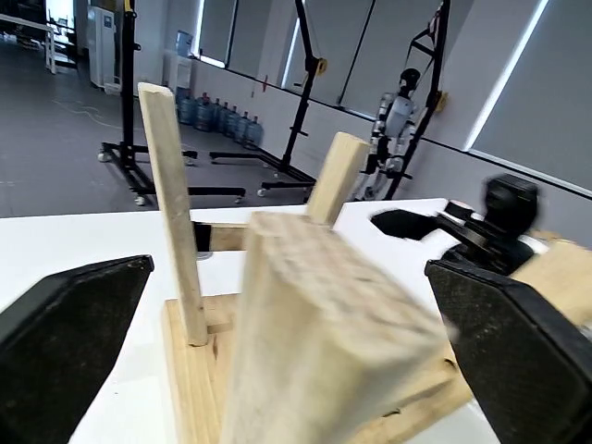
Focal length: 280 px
the depth at the spot at (152, 425)?
Answer:
21.9 cm.
How far off is the spot at (489, 314) from whoever took this picture?
Answer:
Close to 6.8 cm.
Tell me the distance from the viewpoint to the spot at (492, 403).
Answer:
Depth: 6.6 cm.
